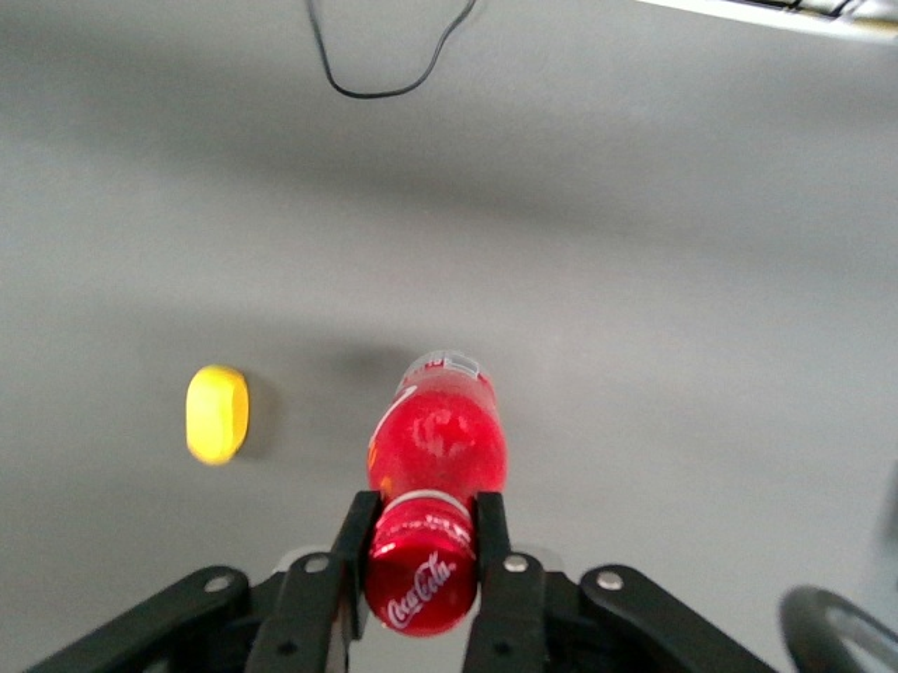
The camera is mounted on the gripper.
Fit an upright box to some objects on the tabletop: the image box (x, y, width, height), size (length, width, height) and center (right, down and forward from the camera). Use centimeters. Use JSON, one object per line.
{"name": "yellow plastic object", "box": [185, 366, 65, 99], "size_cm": [8.1, 4.0, 4.5], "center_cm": [-19.4, 6.5, 46.2]}

